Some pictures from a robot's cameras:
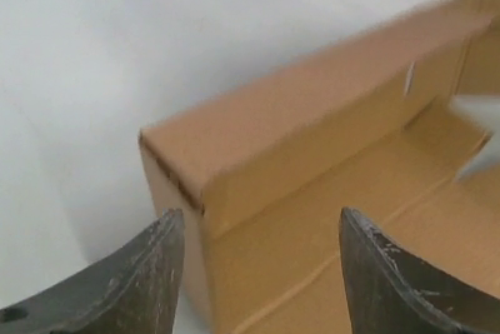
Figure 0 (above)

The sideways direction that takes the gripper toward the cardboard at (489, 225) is right.
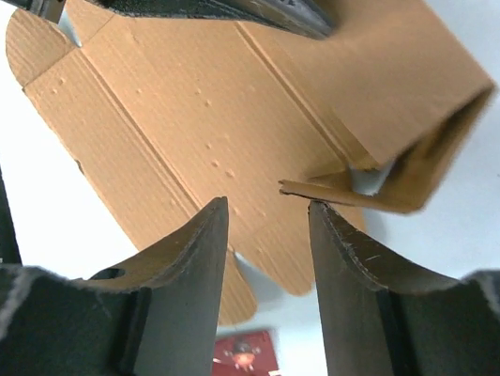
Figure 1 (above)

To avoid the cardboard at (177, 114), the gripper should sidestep right.
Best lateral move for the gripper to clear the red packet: right.
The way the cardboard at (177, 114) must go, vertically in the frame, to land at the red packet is down.
